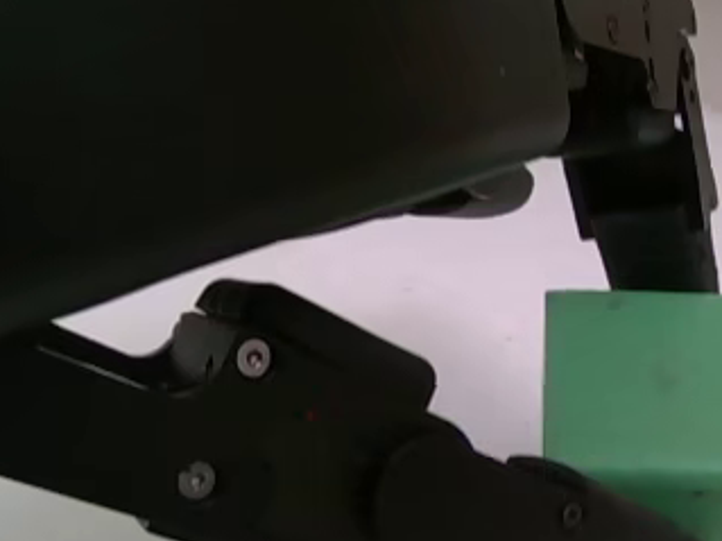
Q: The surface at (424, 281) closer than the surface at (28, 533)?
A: No
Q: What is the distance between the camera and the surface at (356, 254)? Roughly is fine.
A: Around 14 inches
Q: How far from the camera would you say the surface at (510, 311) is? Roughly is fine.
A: Around 12 inches
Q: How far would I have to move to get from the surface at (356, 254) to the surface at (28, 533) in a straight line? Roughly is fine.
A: Around 6 inches
